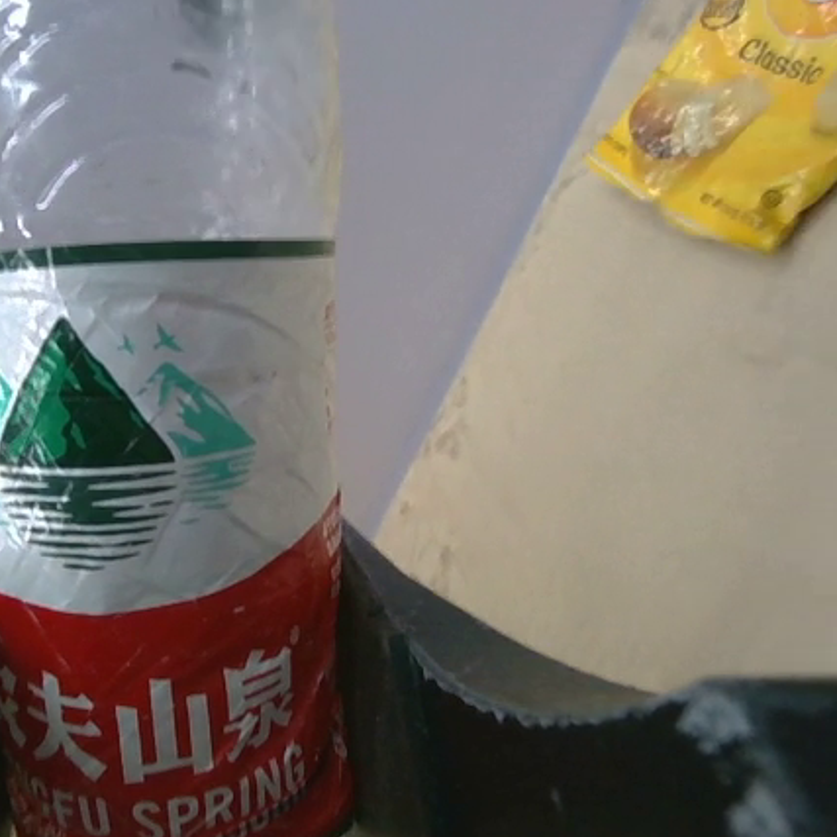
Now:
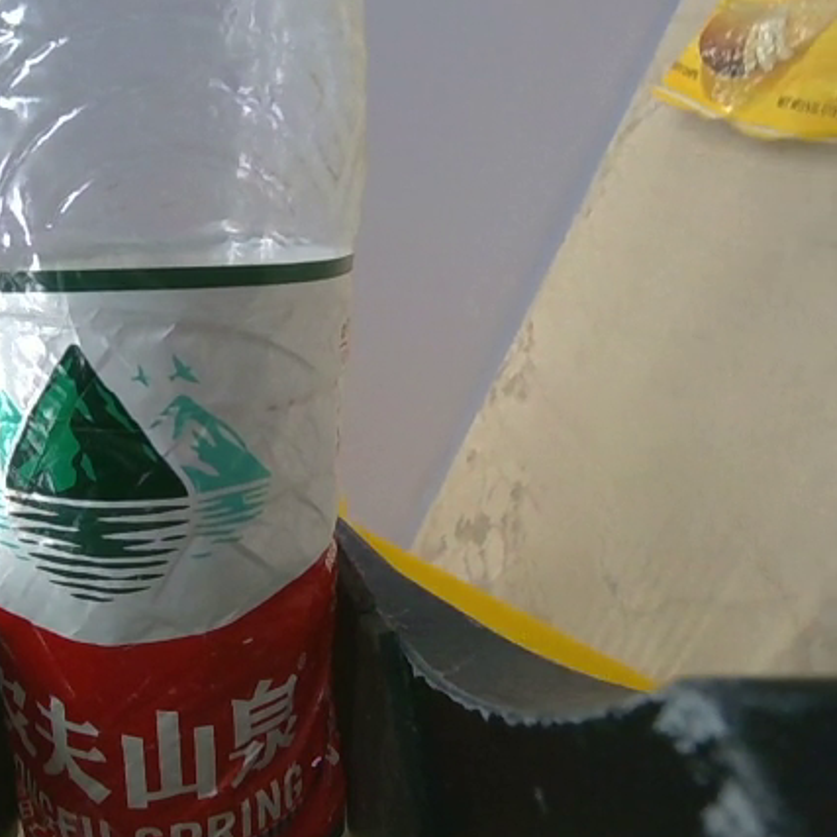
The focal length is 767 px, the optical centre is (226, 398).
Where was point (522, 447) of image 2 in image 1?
[452, 510]
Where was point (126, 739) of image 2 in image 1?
moved
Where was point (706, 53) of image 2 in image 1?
[636, 131]
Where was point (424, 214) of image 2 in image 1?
[358, 268]
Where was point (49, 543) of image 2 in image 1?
moved
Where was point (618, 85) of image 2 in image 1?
[554, 136]
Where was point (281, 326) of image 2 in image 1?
moved
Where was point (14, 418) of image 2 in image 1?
moved
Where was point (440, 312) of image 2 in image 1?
[374, 364]
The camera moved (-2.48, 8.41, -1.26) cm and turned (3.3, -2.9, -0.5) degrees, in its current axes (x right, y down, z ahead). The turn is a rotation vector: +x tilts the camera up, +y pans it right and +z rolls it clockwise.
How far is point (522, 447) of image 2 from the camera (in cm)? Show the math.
Match in image 1: (452, 510)
Lens distortion: small
Without the rotation = (452, 510) rotated by (-3.3, 2.9, 0.5) degrees = (496, 560)
Parallax in y = 560 − 447 = 113 px
Pixels from centre = 560 − 398 = 162 px
Depth = (focal length × move down − pixels from centre × move ahead) ÷ parallax = (767 × 8.41 − 162 × (-1.26)) ÷ 113 = (6450.47 − (-204.12)) ÷ 113 = 6654.59 ÷ 113 = 58.9 cm
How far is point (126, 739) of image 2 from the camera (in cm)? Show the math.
Match in image 1: it moved, so can't triangulate
Depth ≈ 8.7 cm
